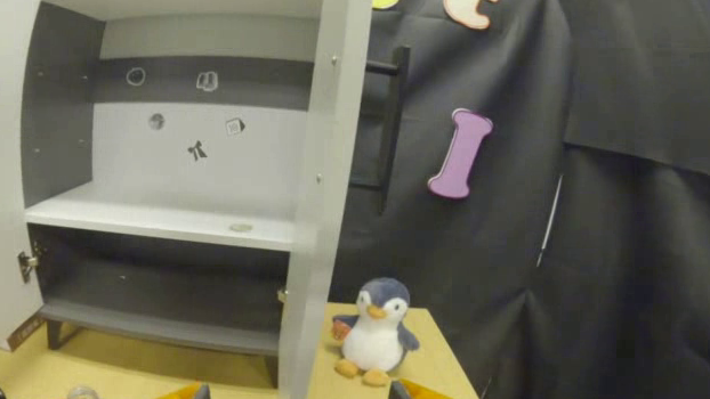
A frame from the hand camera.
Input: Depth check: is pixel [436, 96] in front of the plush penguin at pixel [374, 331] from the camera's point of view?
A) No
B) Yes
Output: A
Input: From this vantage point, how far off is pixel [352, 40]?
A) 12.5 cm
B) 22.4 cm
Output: B
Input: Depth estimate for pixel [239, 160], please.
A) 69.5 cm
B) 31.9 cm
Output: A
